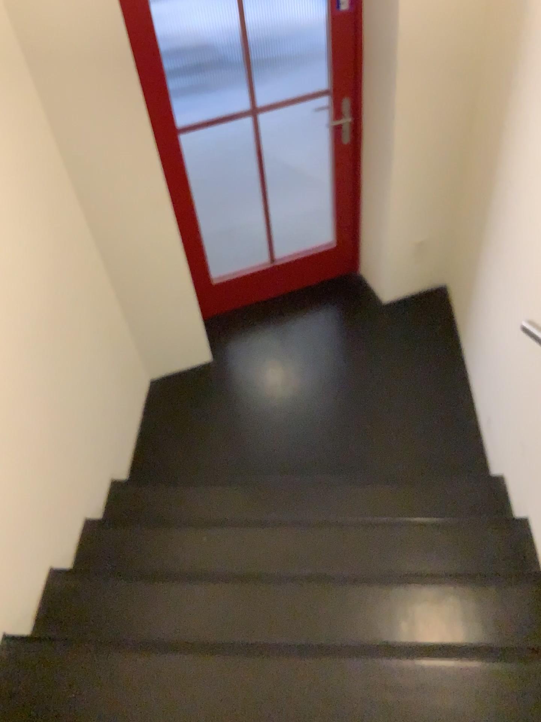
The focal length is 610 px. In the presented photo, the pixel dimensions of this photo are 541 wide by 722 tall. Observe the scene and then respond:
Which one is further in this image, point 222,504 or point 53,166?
point 222,504

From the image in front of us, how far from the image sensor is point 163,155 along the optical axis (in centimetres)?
252

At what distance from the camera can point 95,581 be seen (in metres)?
2.06

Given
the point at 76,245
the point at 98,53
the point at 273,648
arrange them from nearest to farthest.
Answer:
the point at 273,648 < the point at 98,53 < the point at 76,245

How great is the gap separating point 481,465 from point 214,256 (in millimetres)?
2208

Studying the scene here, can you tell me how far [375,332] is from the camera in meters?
3.36

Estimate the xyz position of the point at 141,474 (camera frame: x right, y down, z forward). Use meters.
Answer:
(-0.60, 0.53, 2.81)

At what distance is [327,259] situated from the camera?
354cm

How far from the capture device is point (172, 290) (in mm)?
2885

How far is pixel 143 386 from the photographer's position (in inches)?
125

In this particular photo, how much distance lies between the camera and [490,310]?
8.18ft

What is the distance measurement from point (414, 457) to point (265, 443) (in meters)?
0.70

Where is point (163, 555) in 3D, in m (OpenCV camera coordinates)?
(-0.39, 0.71, 2.19)

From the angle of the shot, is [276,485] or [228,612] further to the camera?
[276,485]

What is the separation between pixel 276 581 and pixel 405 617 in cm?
44

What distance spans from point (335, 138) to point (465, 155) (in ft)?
2.05

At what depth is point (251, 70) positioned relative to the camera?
2914 millimetres

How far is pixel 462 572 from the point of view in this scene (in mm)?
1994

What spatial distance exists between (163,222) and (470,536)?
176 cm

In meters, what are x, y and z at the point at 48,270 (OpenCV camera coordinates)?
(-0.79, -0.31, 2.13)

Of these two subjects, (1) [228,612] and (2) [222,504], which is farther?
(2) [222,504]

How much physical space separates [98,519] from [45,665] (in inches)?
31.6

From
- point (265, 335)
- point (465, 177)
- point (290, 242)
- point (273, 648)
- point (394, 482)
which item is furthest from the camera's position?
point (290, 242)
